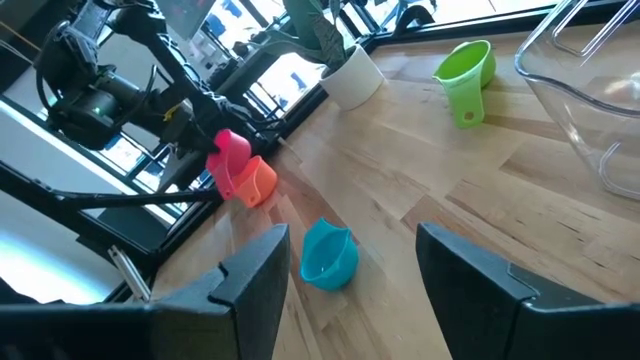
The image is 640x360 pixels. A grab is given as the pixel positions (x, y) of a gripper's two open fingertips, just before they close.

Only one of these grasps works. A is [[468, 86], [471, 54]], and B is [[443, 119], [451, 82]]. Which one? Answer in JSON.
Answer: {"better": "A", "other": "finger_hits_object"}

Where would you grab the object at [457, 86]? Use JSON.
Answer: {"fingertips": [[443, 106], [514, 65]]}

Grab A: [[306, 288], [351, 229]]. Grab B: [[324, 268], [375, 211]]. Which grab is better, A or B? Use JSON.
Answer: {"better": "A", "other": "finger_hits_object"}

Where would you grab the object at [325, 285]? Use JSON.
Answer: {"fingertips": [[305, 288], [355, 228]]}

